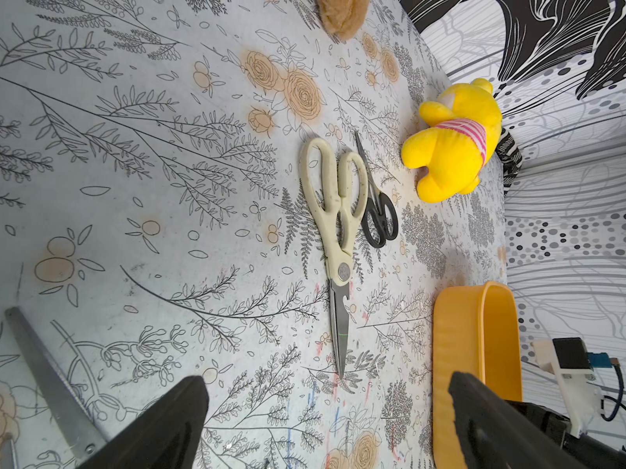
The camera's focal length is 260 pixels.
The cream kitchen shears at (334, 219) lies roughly 15 centimeters from the fingertips.
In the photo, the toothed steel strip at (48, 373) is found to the left of the gripper.
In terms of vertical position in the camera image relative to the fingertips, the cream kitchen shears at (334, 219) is further up.
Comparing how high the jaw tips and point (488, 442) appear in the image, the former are higher.
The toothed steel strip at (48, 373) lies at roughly 12 centimeters from the camera.
